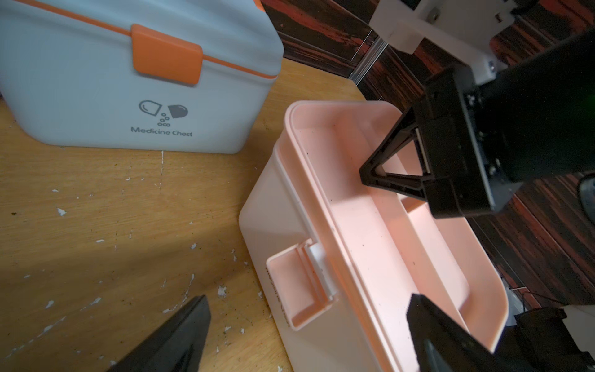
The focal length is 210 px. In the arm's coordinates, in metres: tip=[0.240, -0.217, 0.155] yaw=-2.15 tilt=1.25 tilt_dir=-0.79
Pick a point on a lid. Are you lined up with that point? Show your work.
Lid: at (230, 27)
Where the gripper would land, going straight down: (220, 344)
Gap right in the picture ≈ -0.083 m, after correcting for the viewing angle (in raw pixels, the point is right of the landing spot)
Gap up in the picture ≈ 0.189 m
Picture right, in the arm's axes = (cos(yaw), sin(yaw)) = (cos(-2.15), sin(-2.15)) = (-0.547, -0.837)
Picture up, in the arm's axes = (-sin(yaw), cos(yaw)) = (0.837, -0.547)
Move = gap right · picture right + gap up · picture up = -0.083 · (-0.547, -0.837) + 0.189 · (0.837, -0.547) = (0.204, -0.034) m
New position = tip + move = (0.240, -0.217) + (0.204, -0.034) = (0.444, -0.251) m
Distance to move = √(0.204² + (-0.034)²) = 0.207 m
Lined up (within 0.02 m)? 0.207 ≥ 0.02, so no
